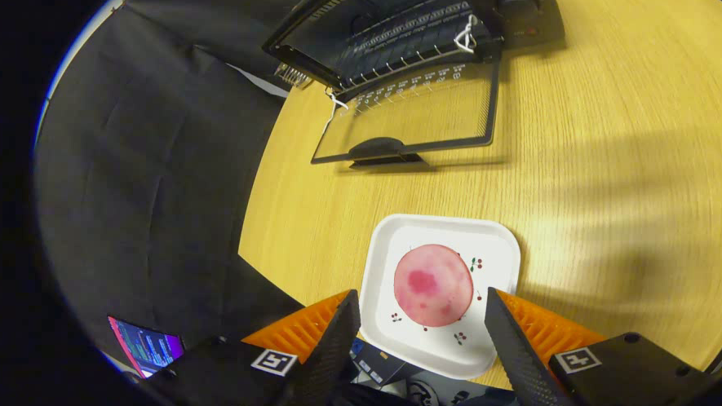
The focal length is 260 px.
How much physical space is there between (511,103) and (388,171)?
0.535ft

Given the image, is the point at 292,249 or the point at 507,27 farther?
the point at 292,249

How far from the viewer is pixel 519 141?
19.2cm

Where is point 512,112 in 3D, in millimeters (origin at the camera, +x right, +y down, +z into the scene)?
(136, -96, 199)

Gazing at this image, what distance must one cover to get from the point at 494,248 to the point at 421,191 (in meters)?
0.10

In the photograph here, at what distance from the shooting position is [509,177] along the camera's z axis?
195 mm

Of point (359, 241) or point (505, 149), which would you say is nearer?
point (505, 149)

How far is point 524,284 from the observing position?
0.17 meters

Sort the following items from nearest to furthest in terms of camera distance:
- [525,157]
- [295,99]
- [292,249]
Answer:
[525,157], [292,249], [295,99]

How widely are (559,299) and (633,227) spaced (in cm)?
8.7

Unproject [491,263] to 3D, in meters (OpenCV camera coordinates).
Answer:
(0.100, 0.058, 0.184)

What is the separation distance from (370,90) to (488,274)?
283 millimetres

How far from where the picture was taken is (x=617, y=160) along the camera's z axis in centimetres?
12.3

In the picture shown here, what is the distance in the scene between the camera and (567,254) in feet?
0.48

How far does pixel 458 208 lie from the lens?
22.7 cm

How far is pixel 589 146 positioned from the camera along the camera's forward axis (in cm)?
14.2

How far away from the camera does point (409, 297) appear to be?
0.23 meters

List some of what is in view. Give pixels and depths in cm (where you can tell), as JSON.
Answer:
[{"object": "square white plate", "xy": [497, 247], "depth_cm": 18.4}, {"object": "wood-grain table", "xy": [648, 133]}]
